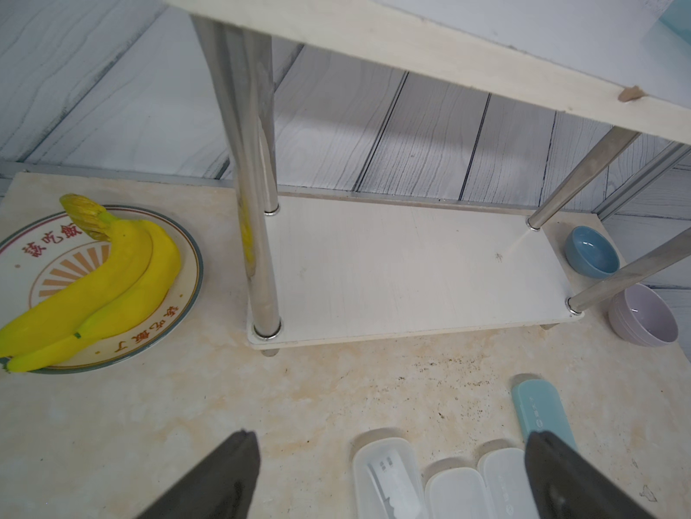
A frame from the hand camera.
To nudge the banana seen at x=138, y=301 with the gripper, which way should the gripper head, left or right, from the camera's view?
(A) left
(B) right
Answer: A
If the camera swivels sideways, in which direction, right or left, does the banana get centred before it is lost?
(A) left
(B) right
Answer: A
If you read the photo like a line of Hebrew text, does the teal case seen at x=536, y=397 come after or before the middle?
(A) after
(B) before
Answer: B
